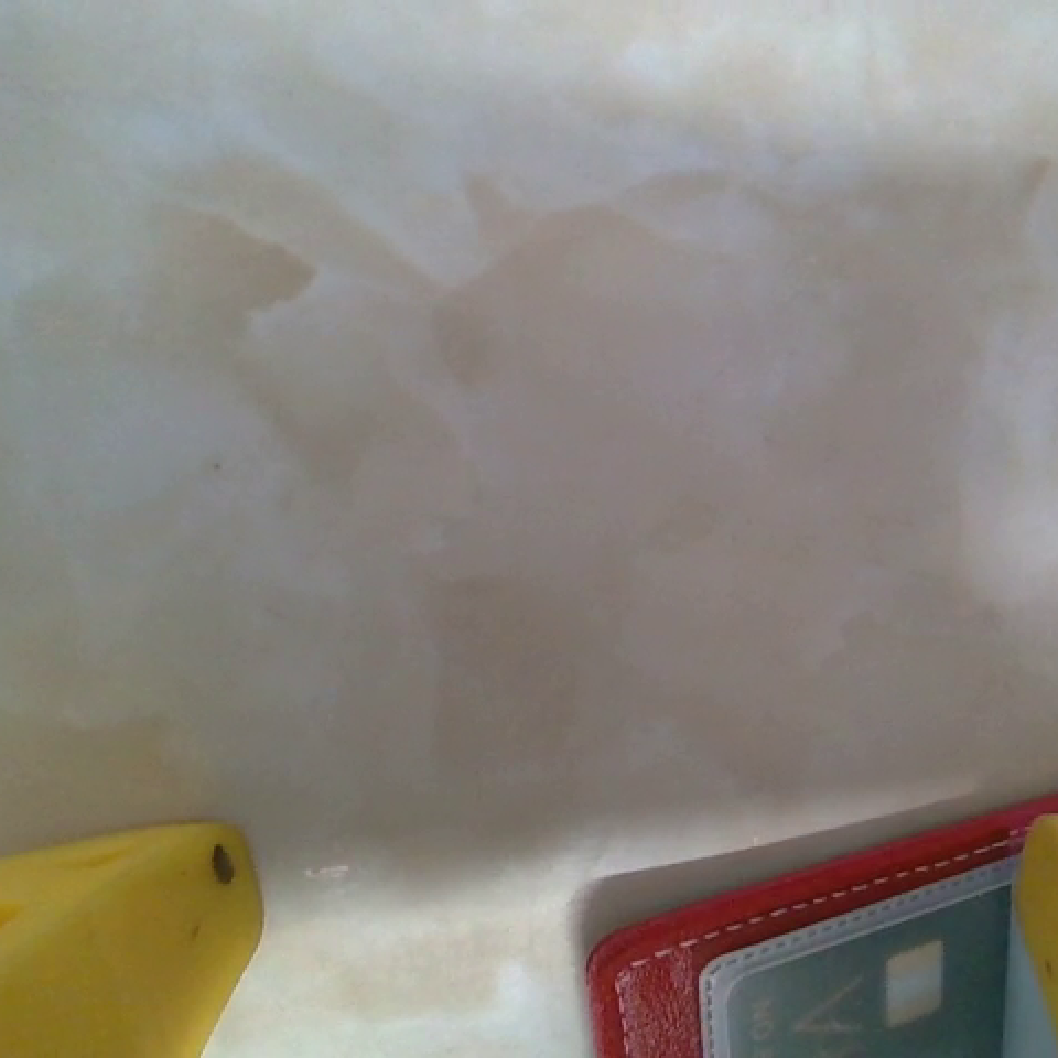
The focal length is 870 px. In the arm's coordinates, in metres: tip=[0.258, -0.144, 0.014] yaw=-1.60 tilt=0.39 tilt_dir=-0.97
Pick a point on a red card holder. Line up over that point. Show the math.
Red card holder: pixel (644, 970)
Spot straight below the gripper: (607, 813)
Gap right in the image ≈ 0.004 m
Gap up in the image ≈ -0.020 m
Image right, in the arm's axes = (cos(yaw), sin(yaw)) = (cos(-1.60), sin(-1.60)) = (-0.029, -1.000)
Image up, in the arm's axes = (-sin(yaw), cos(yaw)) = (1.000, -0.029)
Move = gap right × image right + gap up × image up = 0.004 × (-0.029, -1.000) + (-0.020) × (1.000, -0.029) = (-0.020, -0.003) m
Goal = tip + move = (0.258, -0.144) + (-0.020, -0.003) = (0.238, -0.147) m
Length of the move = √((-0.020)² + (-0.003)²) = 0.02022 m
Lined up before the move (within 0.02 m)? 0.02022 ≥ 0.02, so no
